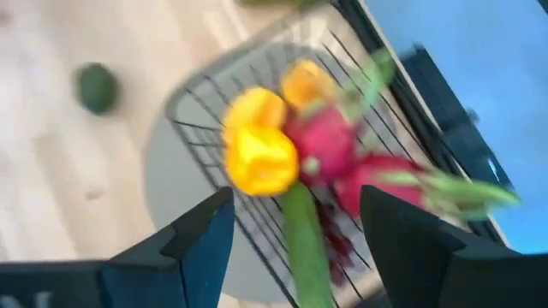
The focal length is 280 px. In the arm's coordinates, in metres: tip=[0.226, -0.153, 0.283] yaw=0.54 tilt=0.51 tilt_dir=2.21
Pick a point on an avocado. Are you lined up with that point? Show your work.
Avocado: at (96, 79)
Spot straight below the gripper: (291, 195)
Gap right in the picture ≈ -0.276 m
Gap up in the picture ≈ 0.162 m
Picture right, in the arm's axes = (cos(yaw), sin(yaw)) = (cos(0.54), sin(0.54)) = (0.858, 0.514)
Picture up, in the arm's axes = (-sin(yaw), cos(yaw)) = (-0.514, 0.858)
Move = gap right × picture right + gap up × picture up = -0.276 × (0.858, 0.514) + 0.162 × (-0.514, 0.858) = (-0.320, -0.003) m
Goal = tip + move = (0.226, -0.153) + (-0.320, -0.003) = (-0.094, -0.156) m
Distance to move = √((-0.320)² + (-0.003)²) = 0.320 m
Lined up (within 0.02 m)? 0.320 ≥ 0.02, so no
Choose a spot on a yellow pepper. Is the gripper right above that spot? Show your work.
Yellow pepper: at (261, 162)
Spot straight below the gripper: (291, 195)
Gap right in the picture ≈ -0.030 m
Gap up in the picture ≈ 0.033 m
Picture right, in the arm's axes = (cos(yaw), sin(yaw)) = (cos(0.54), sin(0.54)) = (0.858, 0.514)
Picture up, in the arm's axes = (-sin(yaw), cos(yaw)) = (-0.514, 0.858)
Move = gap right × picture right + gap up × picture up = -0.030 × (0.858, 0.514) + 0.033 × (-0.514, 0.858) = (-0.043, 0.013) m
Goal = tip + move = (0.226, -0.153) + (-0.043, 0.013) = (0.183, -0.140) m
Distance to move = √((-0.043)² + 0.013²) = 0.045 m
Lined up (within 0.02 m)? 0.045 ≥ 0.02, so no
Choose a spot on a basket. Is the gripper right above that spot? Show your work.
Basket: at (312, 35)
Spot straight below the gripper: (291, 195)
Gap right in the picture ≈ 0.036 m
Gap up in the picture ≈ 0.241 m
Picture right, in the arm's axes = (cos(yaw), sin(yaw)) = (cos(0.54), sin(0.54)) = (0.858, 0.514)
Picture up, in the arm's axes = (-sin(yaw), cos(yaw)) = (-0.514, 0.858)
Move = gap right × picture right + gap up × picture up = 0.036 × (0.858, 0.514) + 0.241 × (-0.514, 0.858) = (-0.093, 0.225) m
Goal = tip + move = (0.226, -0.153) + (-0.093, 0.225) = (0.133, 0.072) m
Distance to move = √((-0.093)² + 0.225²) = 0.243 m
Lined up (within 0.02 m)? 0.243 ≥ 0.02, so no
